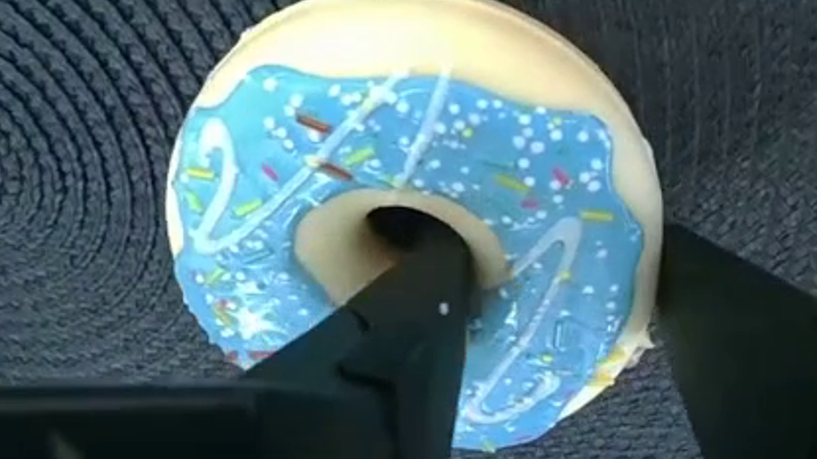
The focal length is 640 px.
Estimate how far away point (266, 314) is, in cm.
10.0
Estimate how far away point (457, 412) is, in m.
0.099
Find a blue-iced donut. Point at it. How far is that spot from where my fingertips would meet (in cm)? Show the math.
Where the fingertips would meet: at (559, 248), depth ≈ 10.9 cm
Blue-iced donut: at (518, 201), depth ≈ 9.0 cm
Ahead = object depth − fingertip depth = 9.0 − 10.9 = -1.9 cm
Right of the fingertips ≈ -0.8 cm
Down from the fingertips ≈ -1.0 cm
Distance = √(ahead² + right² + down²) = √((-1.9)² + (-0.8)² + (-1.0)²) = 2.3 cm
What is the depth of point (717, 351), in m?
0.081
